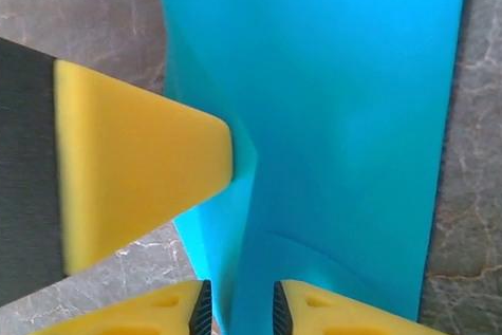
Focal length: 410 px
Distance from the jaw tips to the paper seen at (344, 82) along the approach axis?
roughly 2.2 cm
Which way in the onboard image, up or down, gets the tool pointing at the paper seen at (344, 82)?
up
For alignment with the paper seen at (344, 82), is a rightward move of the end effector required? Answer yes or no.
yes
